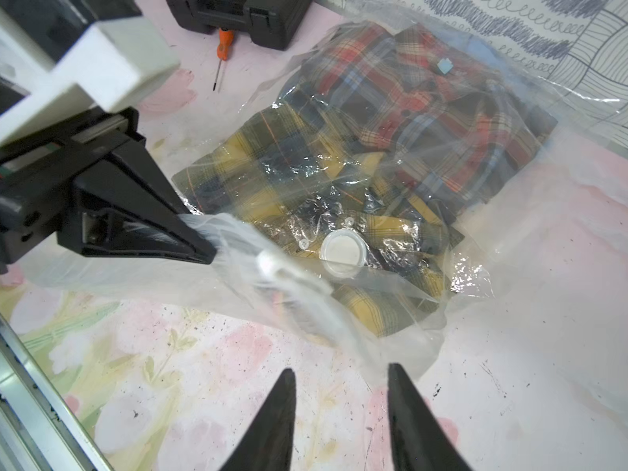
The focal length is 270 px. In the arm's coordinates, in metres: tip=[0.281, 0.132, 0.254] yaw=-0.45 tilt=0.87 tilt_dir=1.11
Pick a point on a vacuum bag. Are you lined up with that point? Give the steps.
Vacuum bag: pixel (413, 272)
Going straight down, the gripper lands at: (335, 364)
Error right in the picture ≈ 0.088 m
Error up in the picture ≈ 0.093 m
Picture right, in the arm's axes = (cos(yaw), sin(yaw)) = (cos(-0.45), sin(-0.45)) = (0.900, -0.435)
Picture up, in the arm's axes = (-sin(yaw), cos(yaw)) = (0.435, 0.900)
Move = error right × picture right + error up × picture up = 0.088 × (0.900, -0.435) + 0.093 × (0.435, 0.900) = (0.120, 0.045) m
Target = tip + move = (0.281, 0.132) + (0.120, 0.045) = (0.401, 0.177) m
Length of the move = √(0.120² + 0.045²) = 0.128 m
Lined up (within 0.02 m)? 0.128 ≥ 0.02, so no
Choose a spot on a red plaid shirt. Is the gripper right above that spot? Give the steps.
Red plaid shirt: pixel (393, 81)
Going straight down, the gripper lands at: (335, 364)
Error right in the picture ≈ 0.080 m
Error up in the picture ≈ 0.353 m
Picture right, in the arm's axes = (cos(yaw), sin(yaw)) = (cos(-0.45), sin(-0.45)) = (0.900, -0.435)
Picture up, in the arm's axes = (-sin(yaw), cos(yaw)) = (0.435, 0.900)
Move = error right × picture right + error up × picture up = 0.080 × (0.900, -0.435) + 0.353 × (0.435, 0.900) = (0.226, 0.283) m
Target = tip + move = (0.281, 0.132) + (0.226, 0.283) = (0.507, 0.415) m
Length of the move = √(0.226² + 0.283²) = 0.362 m
Lined up (within 0.02 m)? 0.362 ≥ 0.02, so no
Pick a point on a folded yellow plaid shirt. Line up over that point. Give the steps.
Folded yellow plaid shirt: pixel (250, 164)
Going straight down, the gripper lands at: (335, 364)
Error right in the picture ≈ -0.123 m
Error up in the picture ≈ 0.236 m
Picture right, in the arm's axes = (cos(yaw), sin(yaw)) = (cos(-0.45), sin(-0.45)) = (0.900, -0.435)
Picture up, in the arm's axes = (-sin(yaw), cos(yaw)) = (0.435, 0.900)
Move = error right × picture right + error up × picture up = -0.123 × (0.900, -0.435) + 0.236 × (0.435, 0.900) = (-0.008, 0.266) m
Target = tip + move = (0.281, 0.132) + (-0.008, 0.266) = (0.273, 0.398) m
Length of the move = √((-0.008)² + 0.266²) = 0.266 m
Already lined up (within 0.02 m)? 0.266 ≥ 0.02, so no
